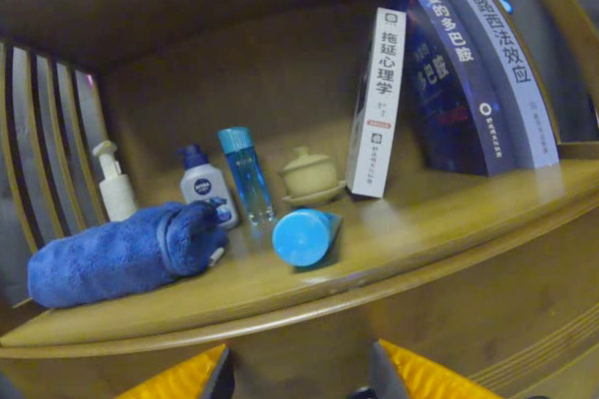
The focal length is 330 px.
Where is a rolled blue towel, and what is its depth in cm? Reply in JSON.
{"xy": [119, 254], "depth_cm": 20.8}
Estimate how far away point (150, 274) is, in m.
0.21
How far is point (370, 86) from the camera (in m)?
0.31
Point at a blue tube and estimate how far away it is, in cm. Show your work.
Pixel: (306, 236)
Endpoints: (274, 226), (333, 248)
Span in the image = sqrt((333 - 274)^2 + (248 - 226)^2) = 63 px
True span ≈ 3.4 cm
Distance = focal length * true span / span in the image = 330 * 3.4 / 63 = 17.8 cm
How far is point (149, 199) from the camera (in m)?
0.48
